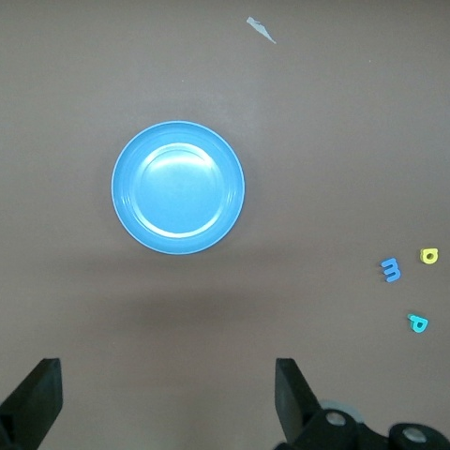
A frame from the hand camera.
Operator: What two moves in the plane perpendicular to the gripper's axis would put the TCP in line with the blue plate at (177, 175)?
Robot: Left: 1.3 cm / up: 10.9 cm.
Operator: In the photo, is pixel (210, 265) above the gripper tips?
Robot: Yes.
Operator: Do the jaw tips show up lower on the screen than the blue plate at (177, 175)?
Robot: Yes.
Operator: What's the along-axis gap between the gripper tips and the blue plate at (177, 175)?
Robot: 40.1 cm.
